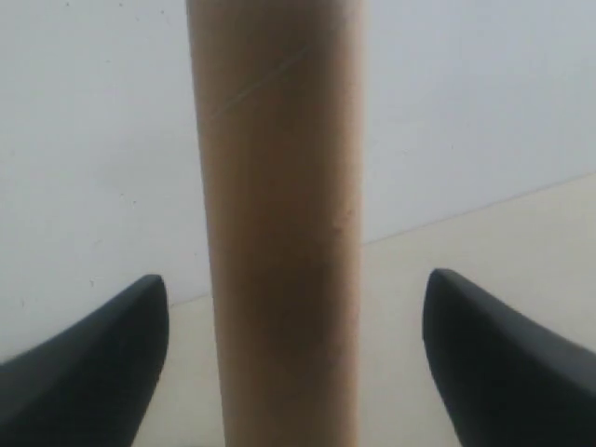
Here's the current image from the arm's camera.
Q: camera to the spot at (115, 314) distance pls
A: Roughly 9.1 cm
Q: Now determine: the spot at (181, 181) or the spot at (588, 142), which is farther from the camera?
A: The spot at (588, 142)
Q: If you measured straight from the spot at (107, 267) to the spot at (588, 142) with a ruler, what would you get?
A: Roughly 62.5 cm
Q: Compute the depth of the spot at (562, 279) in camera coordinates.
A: Roughly 45.4 cm
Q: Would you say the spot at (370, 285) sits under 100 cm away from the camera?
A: Yes
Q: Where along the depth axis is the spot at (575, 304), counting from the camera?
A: Roughly 41.8 cm
